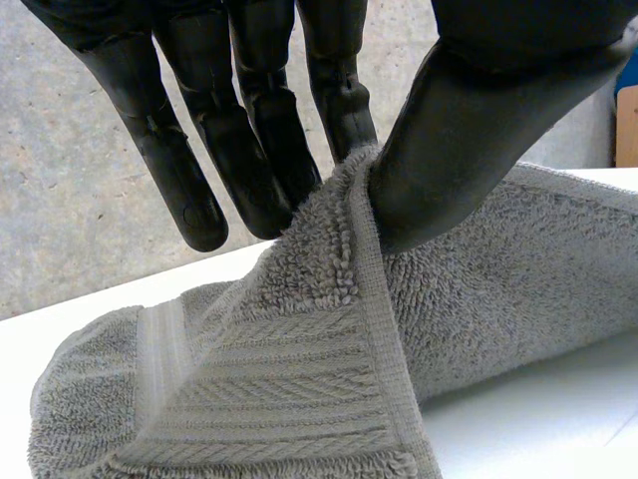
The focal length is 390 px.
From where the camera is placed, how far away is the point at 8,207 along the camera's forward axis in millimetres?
480

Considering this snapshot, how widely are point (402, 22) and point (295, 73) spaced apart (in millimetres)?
265

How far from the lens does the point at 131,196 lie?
549 millimetres

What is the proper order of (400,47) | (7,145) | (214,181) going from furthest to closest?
1. (400,47)
2. (214,181)
3. (7,145)

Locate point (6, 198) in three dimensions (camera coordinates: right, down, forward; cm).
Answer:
(-38.7, -5.5, 47.8)

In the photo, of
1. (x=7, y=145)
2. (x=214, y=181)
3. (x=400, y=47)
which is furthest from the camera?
(x=400, y=47)

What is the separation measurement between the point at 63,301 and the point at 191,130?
0.297m

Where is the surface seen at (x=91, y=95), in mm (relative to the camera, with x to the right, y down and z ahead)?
(-300, -194, 509)

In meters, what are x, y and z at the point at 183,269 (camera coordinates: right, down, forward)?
(-0.201, 0.040, 0.577)

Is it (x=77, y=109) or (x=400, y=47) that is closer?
(x=77, y=109)

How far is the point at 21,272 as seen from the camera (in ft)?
1.627

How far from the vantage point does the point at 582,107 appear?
3.603 feet

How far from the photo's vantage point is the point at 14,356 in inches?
15.48

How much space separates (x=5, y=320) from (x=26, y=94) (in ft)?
0.928

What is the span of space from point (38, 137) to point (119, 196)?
0.114 meters

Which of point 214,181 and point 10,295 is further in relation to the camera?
point 214,181

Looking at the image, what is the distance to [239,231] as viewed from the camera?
63.8cm

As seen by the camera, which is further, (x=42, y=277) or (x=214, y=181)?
(x=214, y=181)

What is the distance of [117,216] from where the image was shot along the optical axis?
0.543 m

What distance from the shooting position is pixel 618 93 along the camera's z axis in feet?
3.705

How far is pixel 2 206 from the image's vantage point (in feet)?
1.566

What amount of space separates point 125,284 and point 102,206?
4.50 inches

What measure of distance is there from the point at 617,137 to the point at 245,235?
120.2 cm
